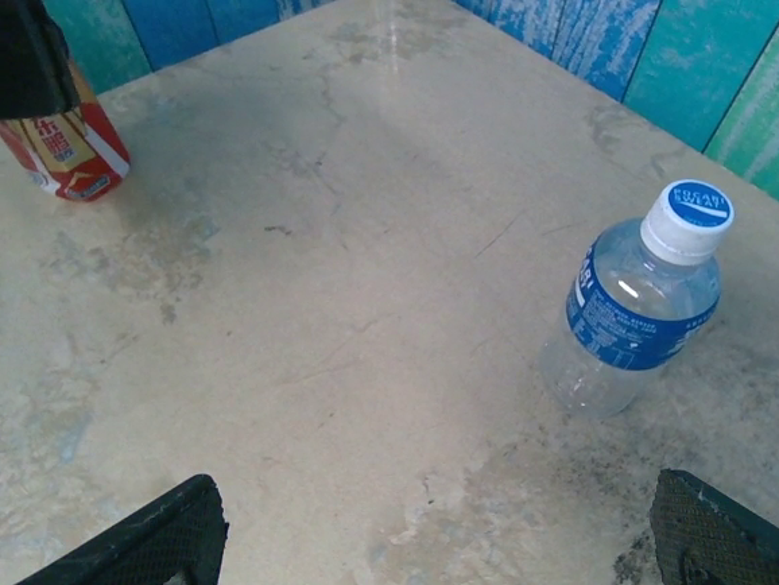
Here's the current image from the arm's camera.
Operator: In the camera image, which side of the bottle near x=643, y=293, left or right, is the one nearer the gripper?
Robot: left
Operator: Suppose a half-photo thumbnail must exclude the white cap near x=689, y=221. Which half, left or right, should it show?
Robot: left
Operator: If you kept only the pixel columns with index below width / 2, would the white cap near x=689, y=221 still be visible?
Robot: no
